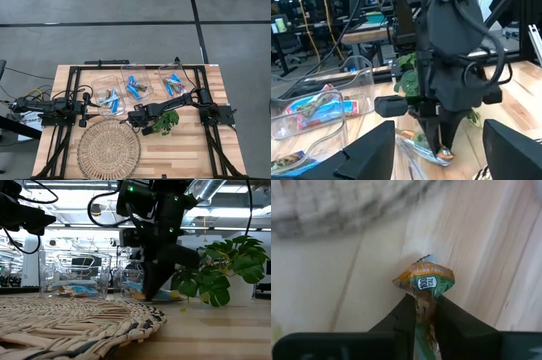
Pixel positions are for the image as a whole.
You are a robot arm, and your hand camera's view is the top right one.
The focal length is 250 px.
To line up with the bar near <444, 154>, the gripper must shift right.
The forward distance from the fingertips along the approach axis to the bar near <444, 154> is 0.217 meters.
